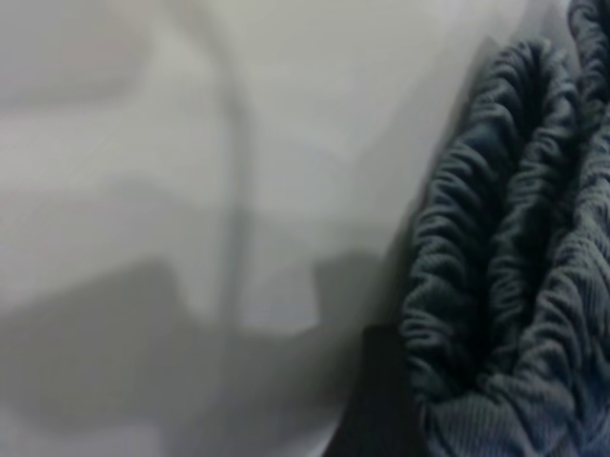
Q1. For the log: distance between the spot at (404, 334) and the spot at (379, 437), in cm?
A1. ~3.8 cm

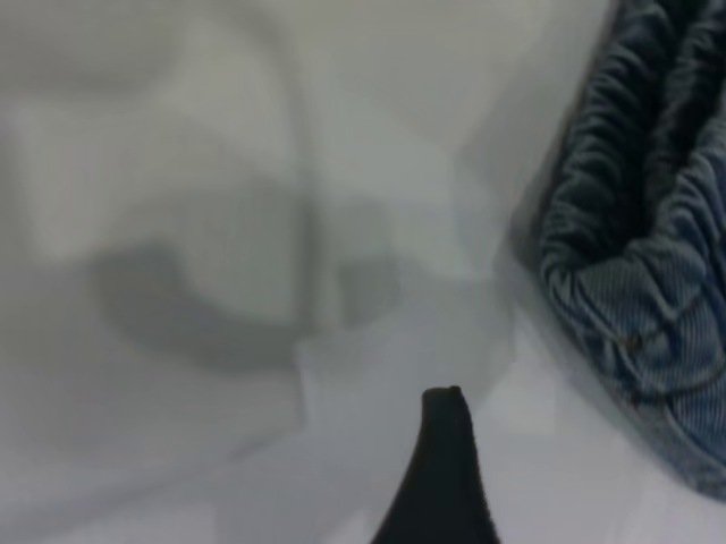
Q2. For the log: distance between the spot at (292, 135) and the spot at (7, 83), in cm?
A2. ~4.7 cm

